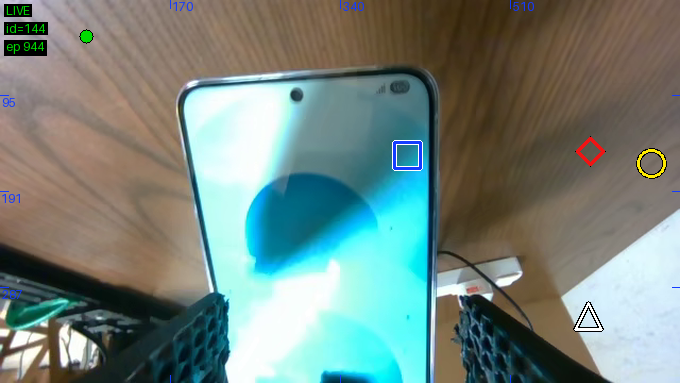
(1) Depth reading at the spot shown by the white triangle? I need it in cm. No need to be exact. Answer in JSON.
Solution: {"answer_cm": 77}
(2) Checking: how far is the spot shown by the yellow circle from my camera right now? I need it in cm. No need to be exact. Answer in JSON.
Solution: {"answer_cm": 35}
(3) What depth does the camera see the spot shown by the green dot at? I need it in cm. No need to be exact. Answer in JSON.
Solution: {"answer_cm": 16}
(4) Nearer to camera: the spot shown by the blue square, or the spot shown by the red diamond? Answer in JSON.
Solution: {"answer": "spot shown by the blue square"}
